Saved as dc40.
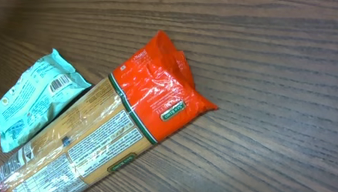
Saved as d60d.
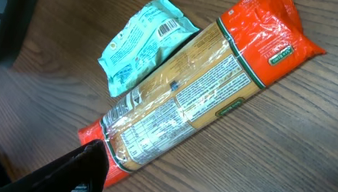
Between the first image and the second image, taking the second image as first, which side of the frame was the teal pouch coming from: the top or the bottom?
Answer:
the top
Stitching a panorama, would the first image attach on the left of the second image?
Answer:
no
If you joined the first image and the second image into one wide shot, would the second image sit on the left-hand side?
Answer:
yes
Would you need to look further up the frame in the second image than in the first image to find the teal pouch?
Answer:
yes
